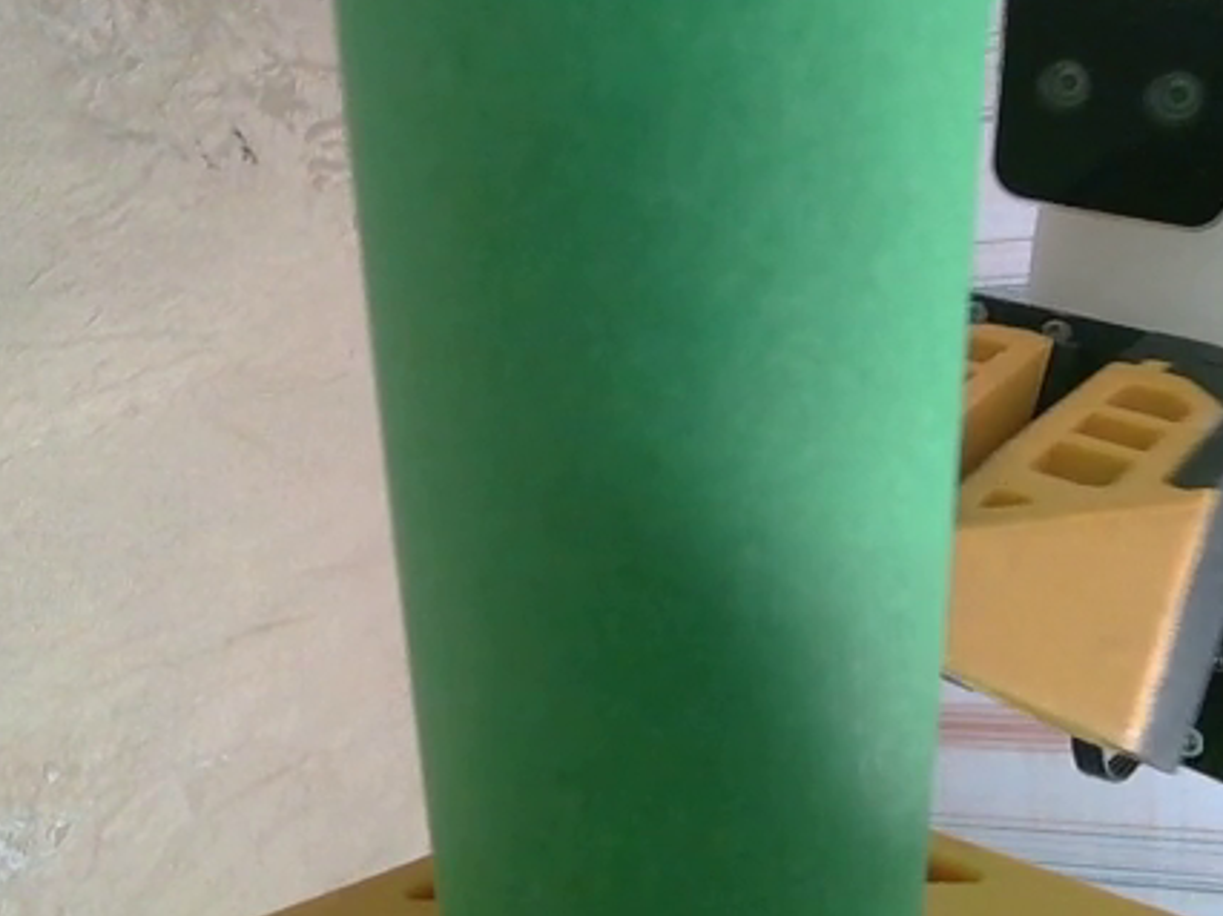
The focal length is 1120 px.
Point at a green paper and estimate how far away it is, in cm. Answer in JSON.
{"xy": [664, 15], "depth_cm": 3.8}
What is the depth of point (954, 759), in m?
0.79
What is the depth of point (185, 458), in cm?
30.0
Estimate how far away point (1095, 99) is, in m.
0.18
